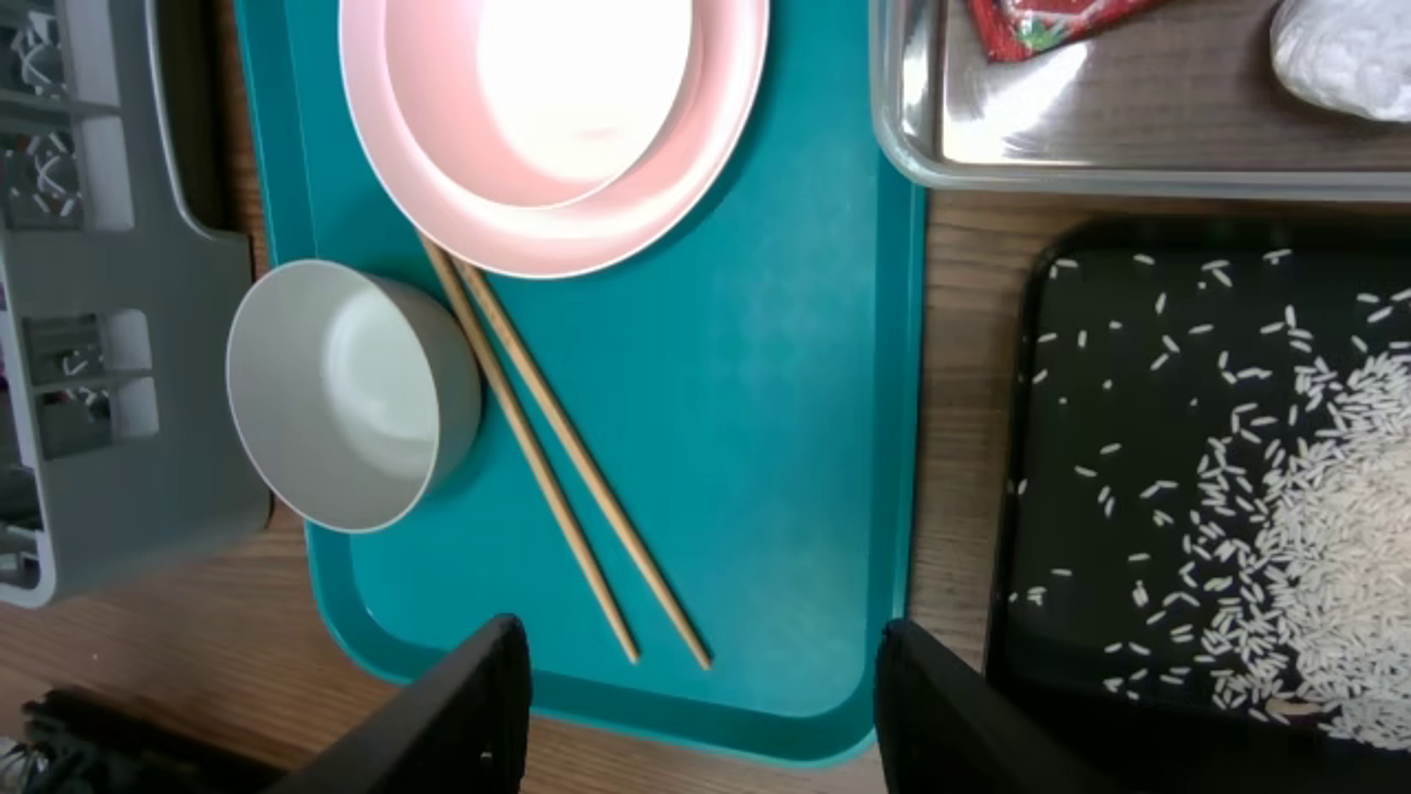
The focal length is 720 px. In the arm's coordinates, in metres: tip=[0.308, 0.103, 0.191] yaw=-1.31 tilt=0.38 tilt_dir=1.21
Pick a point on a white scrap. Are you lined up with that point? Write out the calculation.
White scrap: at (1345, 47)
Going straight down, the gripper lands at: (857, 384)
Offset right in the picture ~ 0.126 m
Offset up in the picture ~ 0.106 m
Picture right, in the arm's axes = (cos(yaw), sin(yaw)) = (cos(-1.31), sin(-1.31)) = (0.258, -0.966)
Picture up, in the arm's axes = (-sin(yaw), cos(yaw)) = (0.966, 0.258)
Move = offset right * picture right + offset up * picture up = 0.126 * (0.258, -0.966) + 0.106 * (0.966, 0.258) = (0.135, -0.094) m
Goal = tip + move = (0.308, 0.103) + (0.135, -0.094) = (0.443, 0.009) m
Distance to move = sqrt(0.135**2 + (-0.094)**2) = 0.165 m
Lined up (within 0.02 m)? 0.165 >= 0.02, so no
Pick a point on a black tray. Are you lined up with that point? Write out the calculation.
Black tray: at (1081, 444)
Going straight down, the gripper lands at: (857, 384)
Offset right in the picture ~ 0.081 m
Offset up in the picture ~ -0.016 m
Picture right, in the arm's axes = (cos(yaw), sin(yaw)) = (cos(-1.31), sin(-1.31)) = (0.258, -0.966)
Picture up, in the arm's axes = (-sin(yaw), cos(yaw)) = (0.966, 0.258)
Move = offset right * picture right + offset up * picture up = 0.081 * (0.258, -0.966) + (-0.016) * (0.966, 0.258) = (0.005, -0.082) m
Goal = tip + move = (0.308, 0.103) + (0.005, -0.082) = (0.313, 0.021) m
Distance to move = sqrt(0.005**2 + (-0.082)**2) = 0.082 m
Lined up (within 0.02 m)? 0.082 >= 0.02, so no
